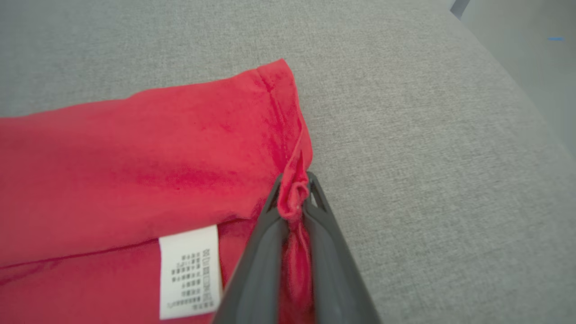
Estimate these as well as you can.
- Any idea how far pixel (87,290) is from pixel (243,200)? (Unit: m)
- 0.076 m
- From where the camera is, is pixel (52,81) the more distant one compared to pixel (243,200)? Return a boolean.
- true
- Compare the depth of pixel (523,138) and pixel (114,253). Which is farther?
- pixel (523,138)
